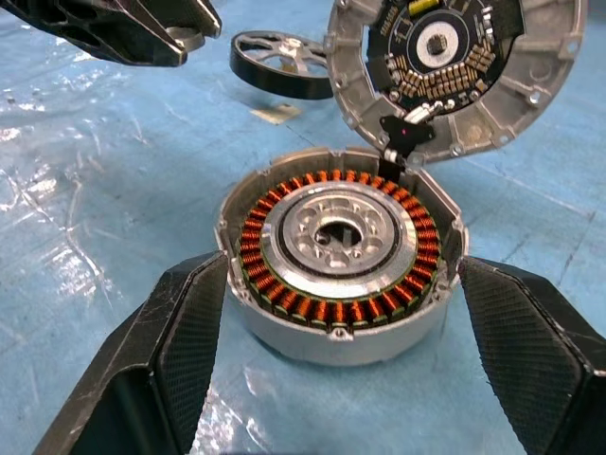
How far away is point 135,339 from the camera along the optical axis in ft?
0.209

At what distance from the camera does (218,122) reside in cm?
25.8

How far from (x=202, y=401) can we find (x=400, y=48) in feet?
0.486

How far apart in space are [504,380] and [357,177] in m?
0.112

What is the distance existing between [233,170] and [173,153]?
1.80 inches

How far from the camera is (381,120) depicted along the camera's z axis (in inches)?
6.41

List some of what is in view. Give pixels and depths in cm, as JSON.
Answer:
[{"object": "spoked rotor", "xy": [281, 63], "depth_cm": 25.5}, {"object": "motor housing", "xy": [336, 279], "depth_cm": 13.4}]

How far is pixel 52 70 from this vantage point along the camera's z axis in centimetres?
33.6

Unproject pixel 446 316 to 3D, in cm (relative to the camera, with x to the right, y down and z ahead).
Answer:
(5.9, 3.4, 15.1)

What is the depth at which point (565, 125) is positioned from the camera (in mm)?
231

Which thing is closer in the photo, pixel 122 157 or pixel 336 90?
pixel 336 90

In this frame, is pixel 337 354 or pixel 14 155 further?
pixel 14 155

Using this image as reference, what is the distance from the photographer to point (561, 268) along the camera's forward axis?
162 mm

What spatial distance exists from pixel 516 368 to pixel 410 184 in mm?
102

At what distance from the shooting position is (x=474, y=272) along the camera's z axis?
0.309 feet

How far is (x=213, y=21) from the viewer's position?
0.400 feet

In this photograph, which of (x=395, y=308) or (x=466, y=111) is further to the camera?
(x=466, y=111)

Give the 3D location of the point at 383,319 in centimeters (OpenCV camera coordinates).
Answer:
(2.8, 2.9, 12.4)
